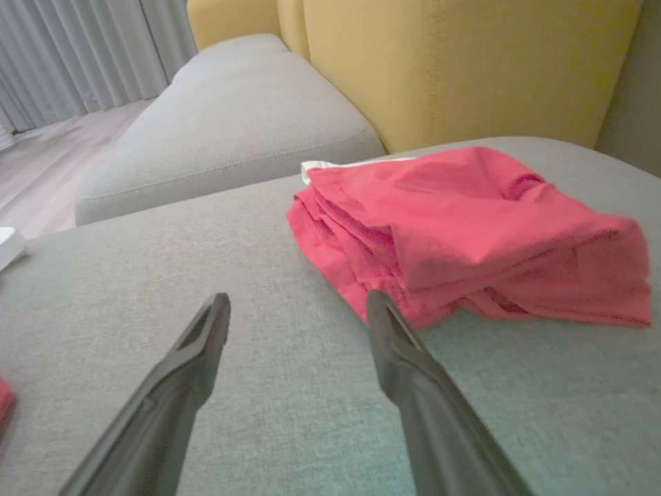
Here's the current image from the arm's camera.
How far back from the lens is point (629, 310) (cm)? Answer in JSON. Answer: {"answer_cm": 17.2}
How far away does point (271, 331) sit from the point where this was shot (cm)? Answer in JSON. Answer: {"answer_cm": 18.7}
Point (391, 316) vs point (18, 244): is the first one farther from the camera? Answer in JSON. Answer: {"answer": false}
